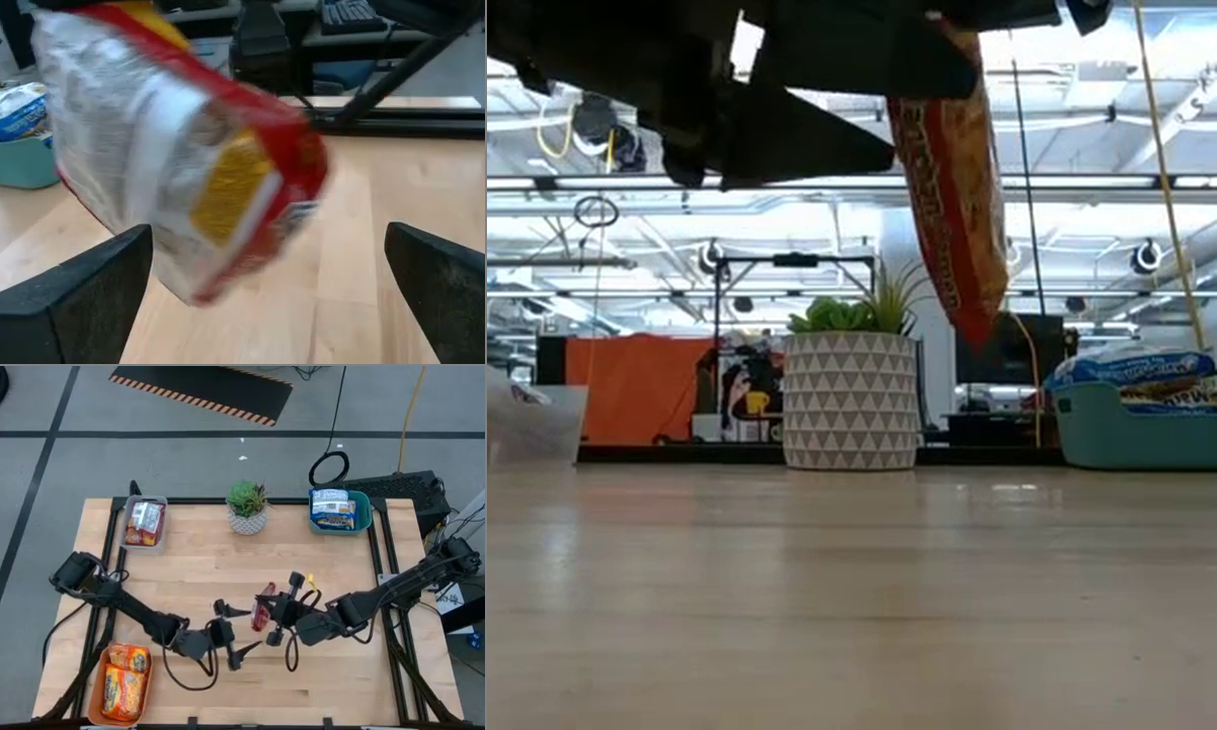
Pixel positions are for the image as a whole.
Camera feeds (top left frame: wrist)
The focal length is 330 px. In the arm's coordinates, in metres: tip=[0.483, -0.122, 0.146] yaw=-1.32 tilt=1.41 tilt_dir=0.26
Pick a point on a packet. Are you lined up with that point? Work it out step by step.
Packet: at (168, 152)
Spot straight below the gripper: (271, 242)
Offset right in the image: about -0.027 m
Offset up in the image: about -0.009 m, after correcting for the viewing angle (in raw pixels, the point is above the landing spot)
Image right, in the arm's axes = (cos(yaw), sin(yaw)) = (cos(-1.32), sin(-1.32)) = (0.248, -0.969)
Image up, in the arm's axes = (-sin(yaw), cos(yaw)) = (0.969, 0.248)
Move = offset right * image right + offset up * image up = -0.027 * (0.248, -0.969) + (-0.009) * (0.969, 0.248) = (-0.015, 0.024) m
Goal = tip + move = (0.483, -0.122) + (-0.015, 0.024) = (0.468, -0.098) m
Distance to move = sqrt((-0.015)^2 + 0.024^2) = 0.028 m
Lined up (within 0.02 m)? 0.028 >= 0.02, so no
